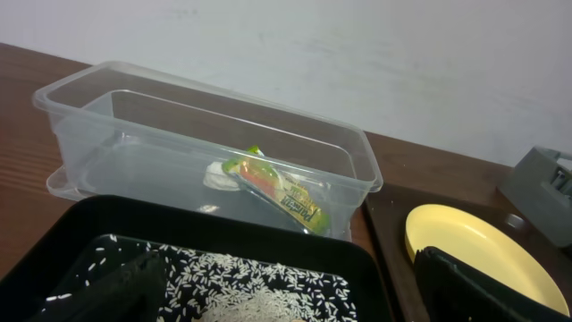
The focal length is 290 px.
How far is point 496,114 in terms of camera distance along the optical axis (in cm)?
62.3

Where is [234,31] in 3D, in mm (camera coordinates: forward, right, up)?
(526, -98, 236)

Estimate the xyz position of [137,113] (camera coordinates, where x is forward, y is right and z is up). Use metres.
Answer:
(0.365, -0.191, 0.061)

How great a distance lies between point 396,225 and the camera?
1.268ft

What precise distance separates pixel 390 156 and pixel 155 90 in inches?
16.88

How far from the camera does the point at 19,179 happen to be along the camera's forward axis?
0.957ft

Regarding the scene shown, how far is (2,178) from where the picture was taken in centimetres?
28.7

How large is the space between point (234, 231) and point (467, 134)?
60.2 cm

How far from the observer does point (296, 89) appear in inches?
23.06

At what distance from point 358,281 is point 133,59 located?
1.794ft

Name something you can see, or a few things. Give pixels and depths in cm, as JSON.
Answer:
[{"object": "wrapper", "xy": [278, 182], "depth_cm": 26.7}, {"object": "rice", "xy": [259, 286], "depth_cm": 26.1}, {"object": "plate", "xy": [465, 246], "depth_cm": 38.5}, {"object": "tub", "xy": [134, 134], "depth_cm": 24.0}]

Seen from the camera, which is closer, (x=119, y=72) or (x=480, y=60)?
(x=119, y=72)

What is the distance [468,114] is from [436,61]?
0.151 meters

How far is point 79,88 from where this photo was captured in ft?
0.932

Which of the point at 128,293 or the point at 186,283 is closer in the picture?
the point at 128,293

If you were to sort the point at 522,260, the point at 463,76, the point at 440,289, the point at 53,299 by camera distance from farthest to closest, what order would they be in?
the point at 463,76
the point at 522,260
the point at 53,299
the point at 440,289

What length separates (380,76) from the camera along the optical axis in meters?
0.574

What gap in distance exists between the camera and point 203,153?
0.253 metres
